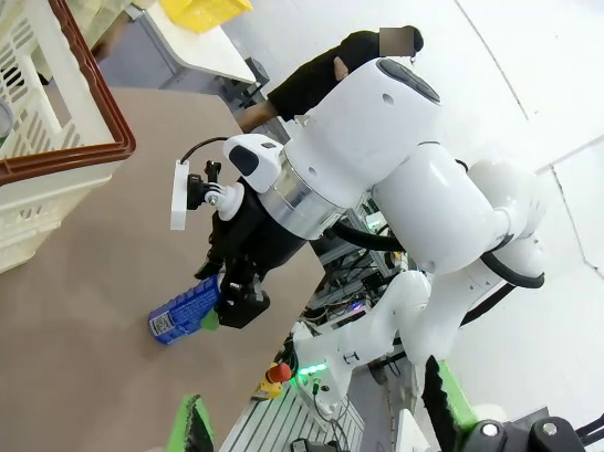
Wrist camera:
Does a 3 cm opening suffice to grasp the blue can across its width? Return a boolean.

False

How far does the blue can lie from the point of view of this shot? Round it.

Approximately 48 cm.

